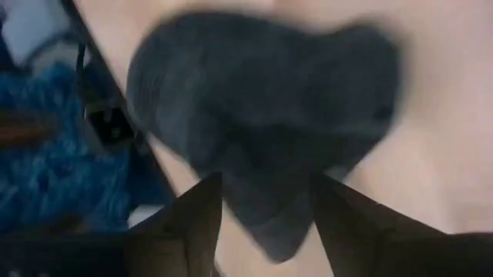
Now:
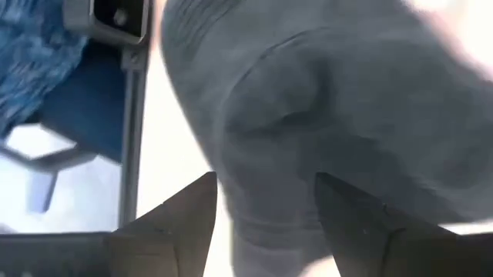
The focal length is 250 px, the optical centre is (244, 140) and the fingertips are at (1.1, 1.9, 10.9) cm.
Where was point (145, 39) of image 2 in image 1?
[138, 133]
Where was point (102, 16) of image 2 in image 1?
[106, 138]
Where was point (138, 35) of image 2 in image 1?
[133, 134]
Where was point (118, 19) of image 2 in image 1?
[114, 133]
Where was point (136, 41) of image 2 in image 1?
[134, 137]
